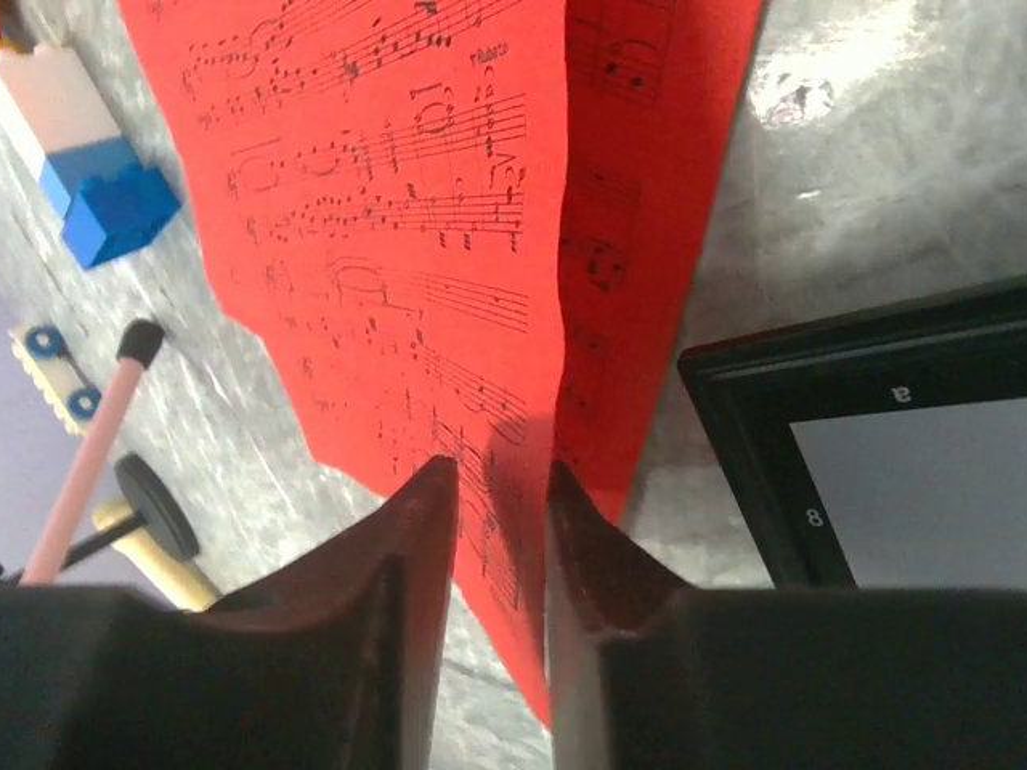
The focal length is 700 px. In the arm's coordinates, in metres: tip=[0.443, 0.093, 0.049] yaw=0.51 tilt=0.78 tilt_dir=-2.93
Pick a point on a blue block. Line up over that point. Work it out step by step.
Blue block: pixel (125, 207)
Going straight down, the gripper lands at: (595, 396)
Error right in the image ≈ -0.219 m
Error up in the image ≈ -0.008 m (as if seen from straight overhead; perspective puts the point's pixel above the landing spot)
Image right, in the arm's axes = (cos(yaw), sin(yaw)) = (cos(0.51), sin(0.51)) = (0.873, 0.488)
Image up, in the arm's axes = (-sin(yaw), cos(yaw)) = (-0.488, 0.873)
Move = error right × image right + error up × image up = -0.219 × (0.873, 0.488) + (-0.008) × (-0.488, 0.873) = (-0.187, -0.114) m
Target = tip + move = (0.443, 0.093) + (-0.187, -0.114) = (0.256, -0.021) m
Distance to move = √((-0.187)² + (-0.114)²) = 0.219 m
Lined up to begin with (within 0.02 m)? 0.219 ≥ 0.02, so no
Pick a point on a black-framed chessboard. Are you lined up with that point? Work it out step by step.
Black-framed chessboard: pixel (952, 432)
Going straight down, the gripper lands at: (595, 396)
Error right in the image ≈ 0.071 m
Error up in the image ≈ 0.044 m (as if seen from straight overhead; perspective puts the point's pixel below the landing spot)
Image right, in the arm's axes = (cos(yaw), sin(yaw)) = (cos(0.51), sin(0.51)) = (0.873, 0.488)
Image up, in the arm's axes = (-sin(yaw), cos(yaw)) = (-0.488, 0.873)
Move = error right × image right + error up × image up = 0.071 × (0.873, 0.488) + 0.044 × (-0.488, 0.873) = (0.041, 0.073) m
Target = tip + move = (0.443, 0.093) + (0.041, 0.073) = (0.484, 0.166) m
Distance to move = √(0.041² + 0.073²) = 0.084 m
Lined up (within 0.02 m)? 0.084 ≥ 0.02, so no
